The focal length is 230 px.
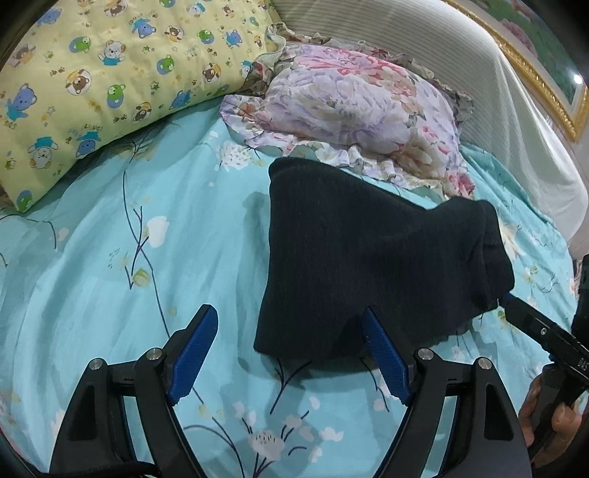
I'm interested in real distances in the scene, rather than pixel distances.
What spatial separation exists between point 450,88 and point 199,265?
21.69 inches

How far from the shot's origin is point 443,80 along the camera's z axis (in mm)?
293

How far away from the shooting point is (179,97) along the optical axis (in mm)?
229

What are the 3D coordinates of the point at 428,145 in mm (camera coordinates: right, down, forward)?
(232, -170, 304)

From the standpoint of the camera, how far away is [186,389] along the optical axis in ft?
0.220

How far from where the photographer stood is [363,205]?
16.9 centimetres

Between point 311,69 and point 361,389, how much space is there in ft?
1.403

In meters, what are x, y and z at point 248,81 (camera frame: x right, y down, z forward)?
(-0.071, -0.279, 0.306)

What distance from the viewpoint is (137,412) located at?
9.6 cm

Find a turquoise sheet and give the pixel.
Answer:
(92, 257)

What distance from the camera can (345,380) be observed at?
15.0 centimetres

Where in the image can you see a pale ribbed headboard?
(459,66)

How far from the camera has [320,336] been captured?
0.126 metres

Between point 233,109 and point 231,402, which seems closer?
point 231,402

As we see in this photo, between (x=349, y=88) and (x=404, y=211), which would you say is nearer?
(x=404, y=211)

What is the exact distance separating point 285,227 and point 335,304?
6.2 centimetres

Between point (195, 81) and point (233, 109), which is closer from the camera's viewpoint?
point (195, 81)

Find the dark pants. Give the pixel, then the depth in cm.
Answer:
[361, 265], 14.7 cm

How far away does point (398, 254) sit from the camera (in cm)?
14.9

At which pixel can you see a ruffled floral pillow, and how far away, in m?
(361, 110), 0.288 m

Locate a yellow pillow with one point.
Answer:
(110, 74)

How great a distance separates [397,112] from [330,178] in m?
0.247
